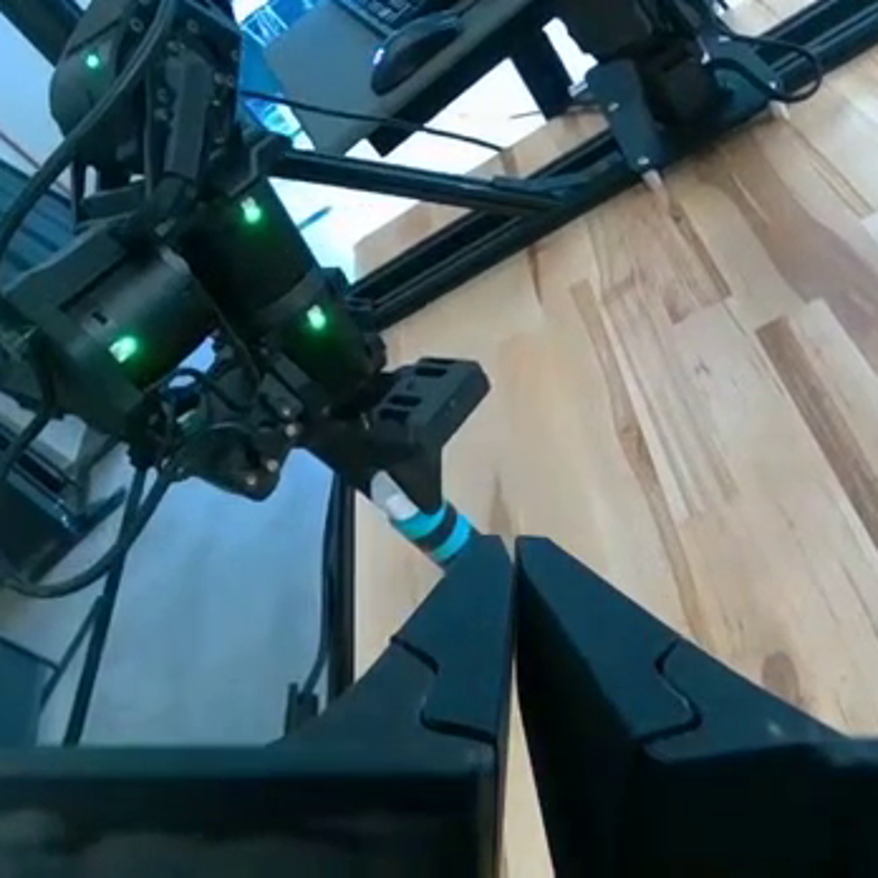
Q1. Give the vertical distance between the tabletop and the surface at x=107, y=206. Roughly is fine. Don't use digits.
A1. Thirty-one centimetres.

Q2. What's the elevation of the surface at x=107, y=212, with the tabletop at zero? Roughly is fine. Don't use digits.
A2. Thirty centimetres.

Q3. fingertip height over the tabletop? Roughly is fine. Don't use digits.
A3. Thirty centimetres.

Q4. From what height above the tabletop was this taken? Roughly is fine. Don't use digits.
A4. Thirty-eight centimetres.

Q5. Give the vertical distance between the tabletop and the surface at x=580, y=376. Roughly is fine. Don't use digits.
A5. Zero centimetres.

